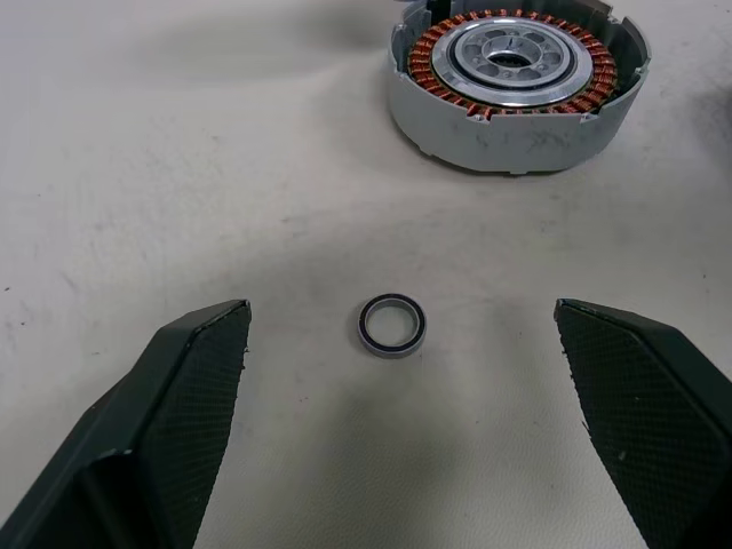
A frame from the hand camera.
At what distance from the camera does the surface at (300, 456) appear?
The depth is 4.6 inches.

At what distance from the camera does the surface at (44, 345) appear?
The depth is 5.4 inches.

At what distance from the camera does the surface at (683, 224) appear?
The depth is 5.9 inches.

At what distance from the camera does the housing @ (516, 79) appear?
The depth is 6.3 inches.

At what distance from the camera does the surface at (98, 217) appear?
The depth is 6.5 inches.

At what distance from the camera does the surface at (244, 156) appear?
The depth is 7.1 inches.

